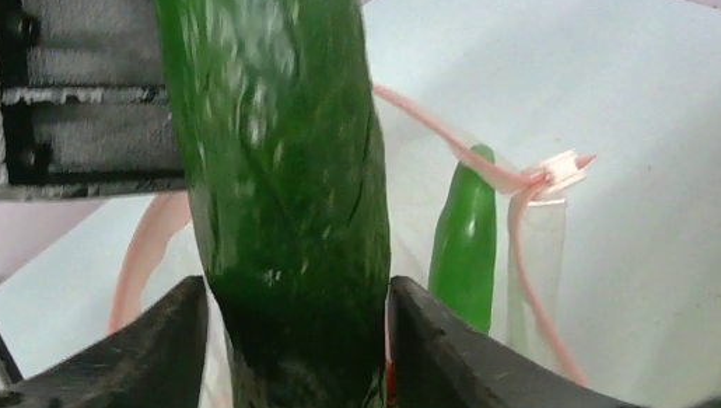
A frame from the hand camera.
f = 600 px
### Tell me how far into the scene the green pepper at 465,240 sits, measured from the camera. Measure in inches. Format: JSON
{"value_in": 7.6}

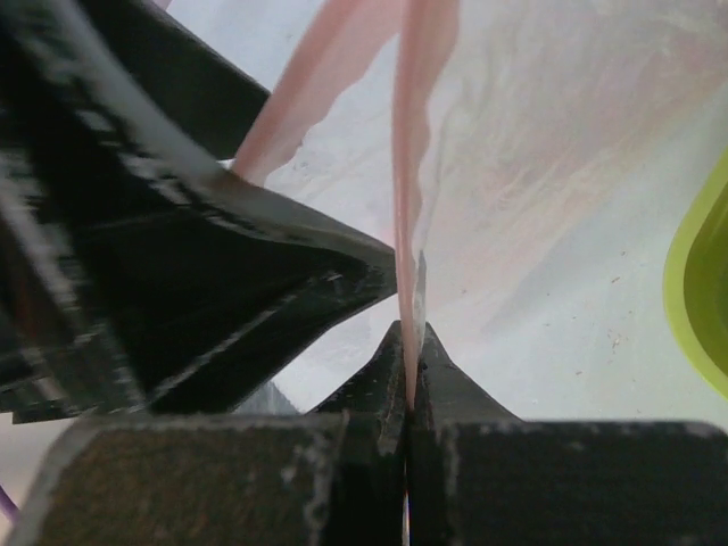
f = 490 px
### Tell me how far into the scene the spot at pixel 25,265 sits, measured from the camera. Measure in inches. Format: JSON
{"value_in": 3.6}

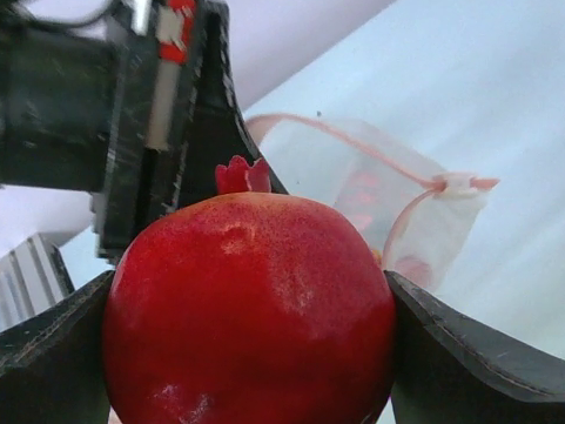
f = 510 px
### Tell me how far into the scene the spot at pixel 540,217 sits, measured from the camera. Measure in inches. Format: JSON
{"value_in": 18.7}

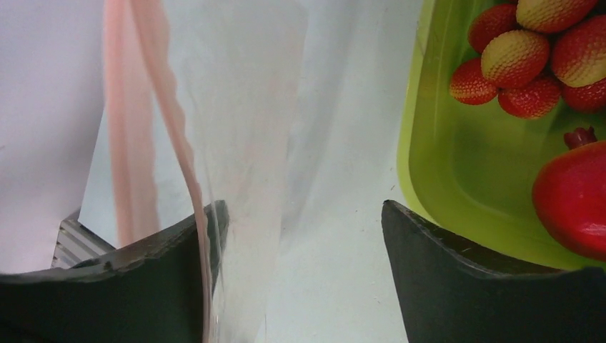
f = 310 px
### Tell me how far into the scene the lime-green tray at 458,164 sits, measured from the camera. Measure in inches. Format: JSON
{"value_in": 10.2}

